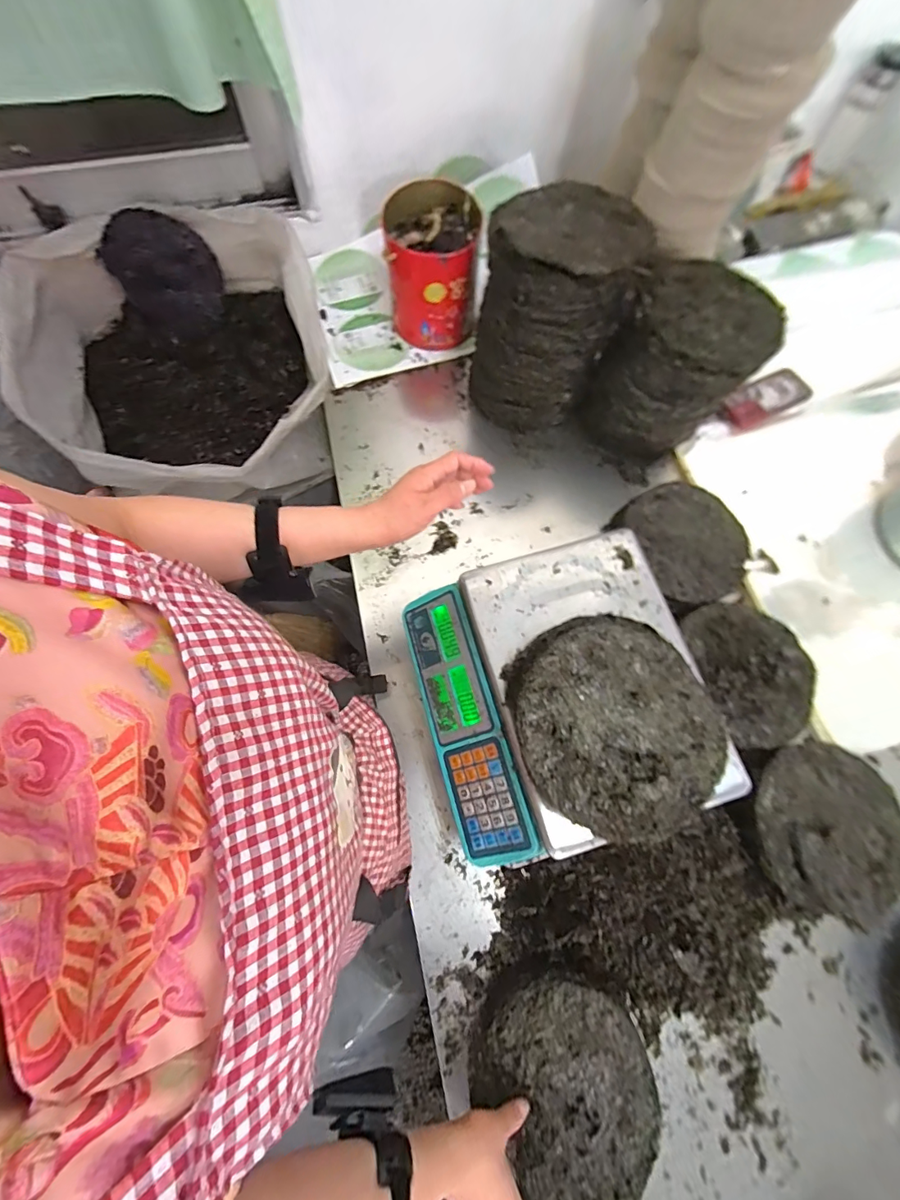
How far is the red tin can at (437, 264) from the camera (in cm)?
77.8
